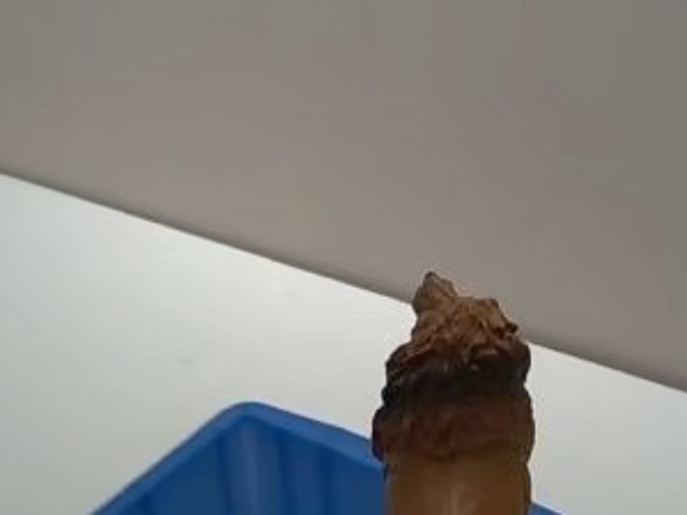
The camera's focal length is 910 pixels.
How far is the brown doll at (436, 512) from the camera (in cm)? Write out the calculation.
Actual span ≈ 2.7 cm
Edges: (387, 512), (527, 512)
Span in the image = 527 - 387 = 140 px
Distance = focal length × actual span / span in the image = 910 × 2.7 / 140 = 17.6 cm
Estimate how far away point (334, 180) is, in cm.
63.2
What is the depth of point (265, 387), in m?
0.549
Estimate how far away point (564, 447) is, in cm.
50.6
